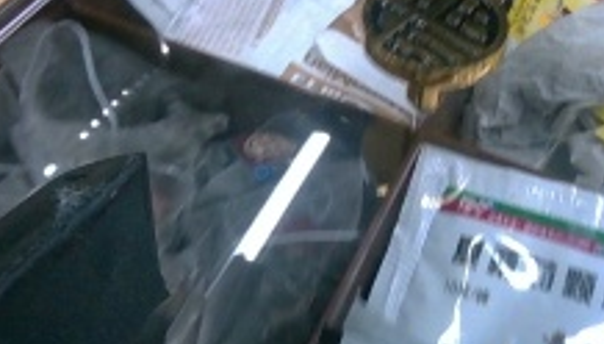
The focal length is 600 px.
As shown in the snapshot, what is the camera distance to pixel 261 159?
172 mm

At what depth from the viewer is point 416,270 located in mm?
148

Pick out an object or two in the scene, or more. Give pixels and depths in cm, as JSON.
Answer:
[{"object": "round bronze knob", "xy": [433, 23], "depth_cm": 12.7}]

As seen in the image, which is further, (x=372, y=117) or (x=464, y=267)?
(x=372, y=117)

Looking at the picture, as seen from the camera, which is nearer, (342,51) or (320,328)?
(320,328)

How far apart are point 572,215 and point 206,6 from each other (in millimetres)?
146

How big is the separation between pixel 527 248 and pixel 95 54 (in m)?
0.136

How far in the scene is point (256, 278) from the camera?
13.9 centimetres

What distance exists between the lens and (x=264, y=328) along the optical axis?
0.135 meters

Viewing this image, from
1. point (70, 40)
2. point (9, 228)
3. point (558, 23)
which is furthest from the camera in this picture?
point (70, 40)

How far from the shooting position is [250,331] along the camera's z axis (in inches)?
5.30

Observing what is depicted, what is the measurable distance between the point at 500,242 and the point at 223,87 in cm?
9.2

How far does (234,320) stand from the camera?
0.136 metres

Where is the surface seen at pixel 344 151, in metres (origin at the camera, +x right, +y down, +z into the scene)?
(0.012, -0.006, 0.165)

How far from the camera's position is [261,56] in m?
0.199

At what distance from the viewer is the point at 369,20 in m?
0.128

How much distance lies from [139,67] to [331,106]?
0.062 m

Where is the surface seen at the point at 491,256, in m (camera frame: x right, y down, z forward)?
(0.045, 0.020, 0.140)
